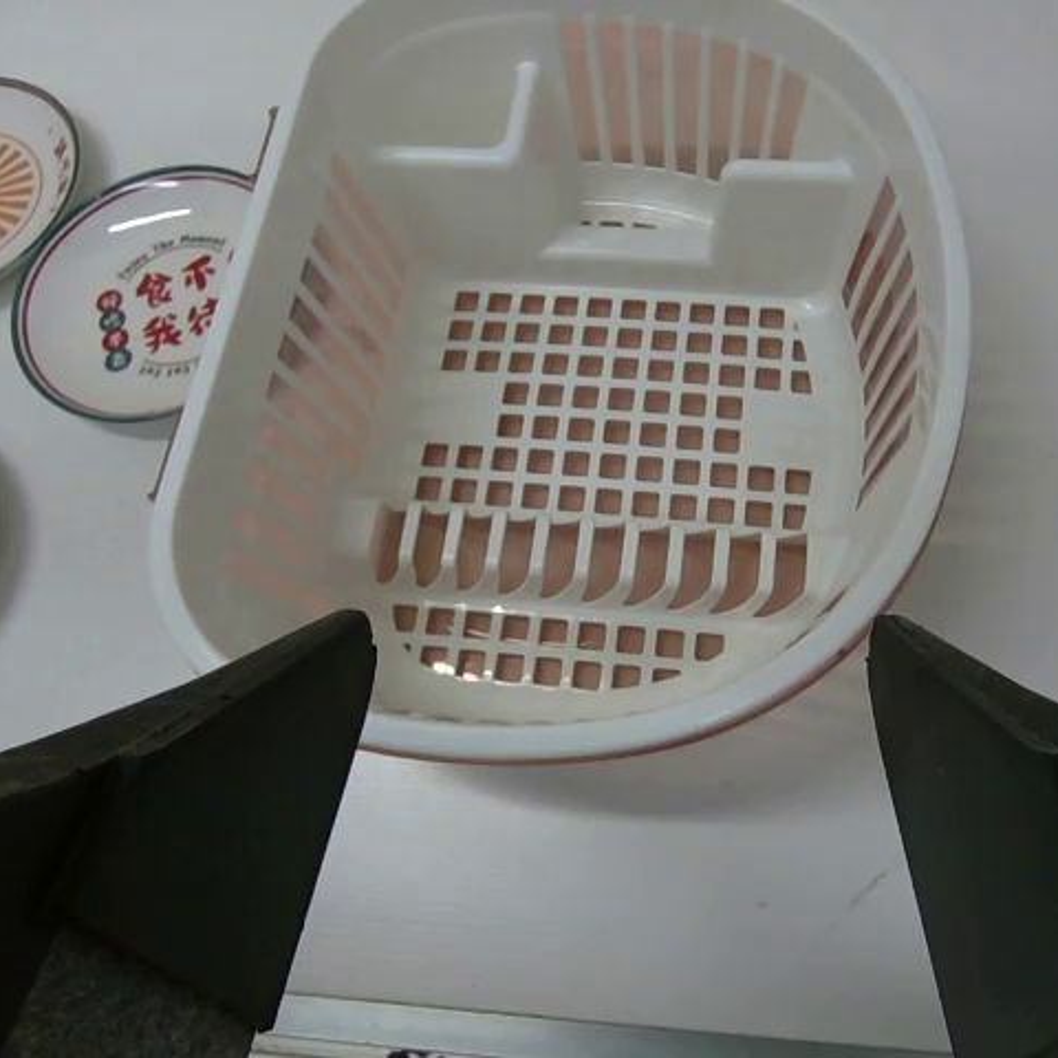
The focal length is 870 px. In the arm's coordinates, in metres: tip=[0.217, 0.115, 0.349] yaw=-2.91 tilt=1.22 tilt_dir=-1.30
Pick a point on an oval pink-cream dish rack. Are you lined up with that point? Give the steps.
Oval pink-cream dish rack: pixel (422, 78)
Going straight down, the gripper lands at: (682, 742)
Gap right in the picture ≈ -0.146 m
Gap up in the picture ≈ 0.366 m
Picture right, in the arm's axes = (cos(yaw), sin(yaw)) = (cos(-2.91), sin(-2.91)) = (-0.973, -0.230)
Picture up, in the arm's axes = (-sin(yaw), cos(yaw)) = (0.230, -0.973)
Move = gap right × picture right + gap up × picture up = -0.146 × (-0.973, -0.230) + 0.366 × (0.230, -0.973) = (0.226, -0.323) m
Goal = tip + move = (0.217, 0.115) + (0.226, -0.323) = (0.443, -0.208) m
Distance to move = √(0.226² + (-0.323)²) = 0.394 m
Lined up (within 0.02 m)? 0.394 ≥ 0.02, so no
